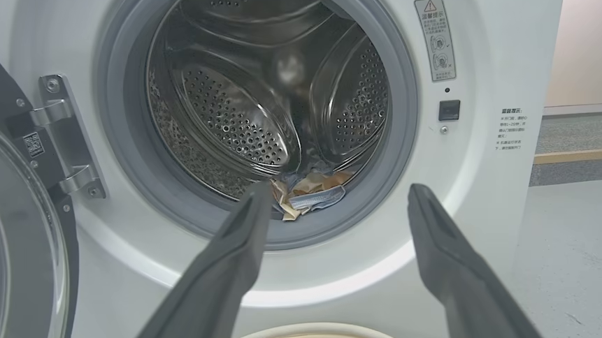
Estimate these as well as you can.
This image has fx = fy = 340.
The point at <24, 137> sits 13.4 inches from the camera.
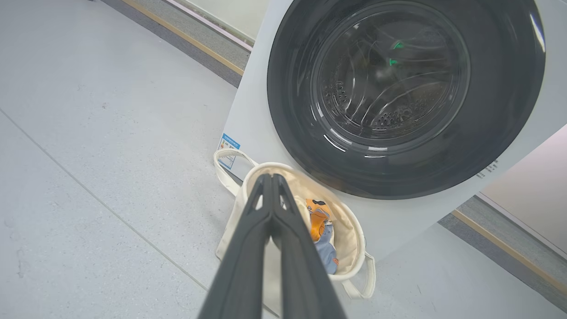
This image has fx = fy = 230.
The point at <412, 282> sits 32.3 inches from the camera.
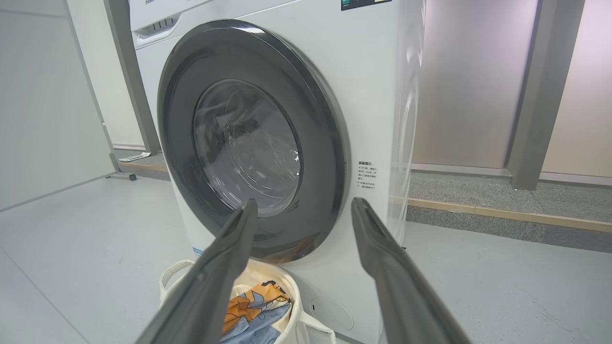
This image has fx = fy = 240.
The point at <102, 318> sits 28.0 inches from the camera.
